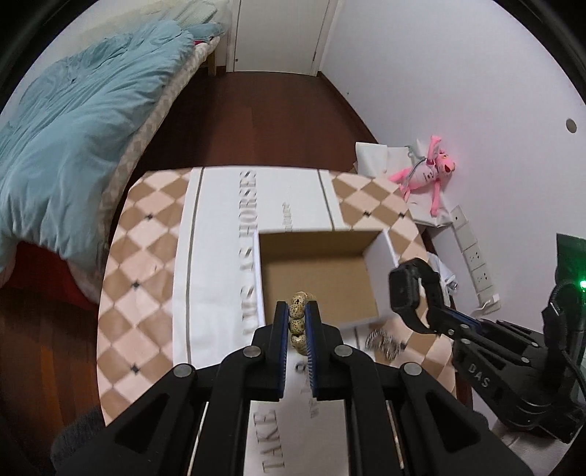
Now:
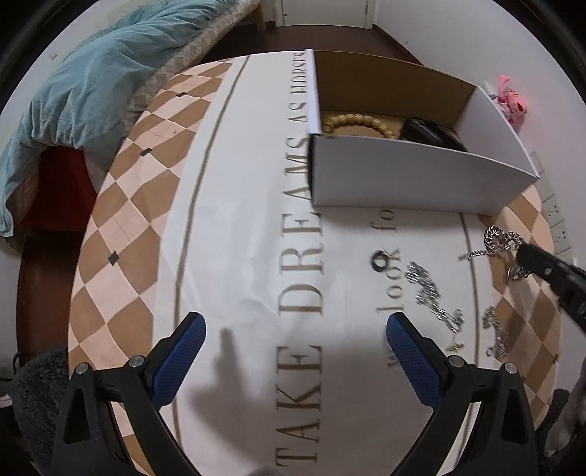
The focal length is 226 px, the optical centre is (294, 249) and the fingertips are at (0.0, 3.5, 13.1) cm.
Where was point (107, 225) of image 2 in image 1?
[119, 343]
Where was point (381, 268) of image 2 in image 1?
[301, 371]
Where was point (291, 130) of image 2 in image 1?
[243, 281]
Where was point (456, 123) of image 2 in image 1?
[365, 250]
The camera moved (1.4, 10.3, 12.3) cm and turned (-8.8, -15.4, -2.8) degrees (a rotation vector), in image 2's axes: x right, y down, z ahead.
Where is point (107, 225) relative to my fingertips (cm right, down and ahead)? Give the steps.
Same point in image 1: (119, 343)
Lens distortion: too large to triangulate
Depth ≈ 16.7 cm
Right of the camera ≈ -18.9 cm
Down from the camera ≈ -2.4 cm
From the fingertips = (right, down, depth) − fingertips = (-18.9, -2.4, 16.7) − (0.0, 3.5, 13.1) = (-18.9, -5.9, 3.6) cm
Between the fingers? no
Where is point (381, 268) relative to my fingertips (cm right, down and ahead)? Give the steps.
Same point in image 1: (301, 371)
Lens distortion: too large to triangulate
Depth ≈ 14.3 cm
Right of the camera ≈ 5.8 cm
Down from the camera ≈ 1.3 cm
From the fingertips = (right, down, depth) − fingertips = (5.8, 1.3, 14.3) − (0.0, 3.5, 13.1) = (5.8, -2.2, 1.2) cm
Between the fingers? no
